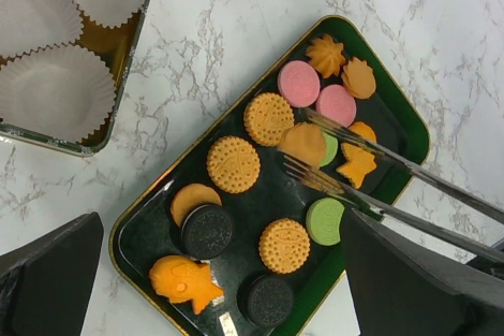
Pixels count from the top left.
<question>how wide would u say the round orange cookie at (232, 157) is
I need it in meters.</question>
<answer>0.047</answer>
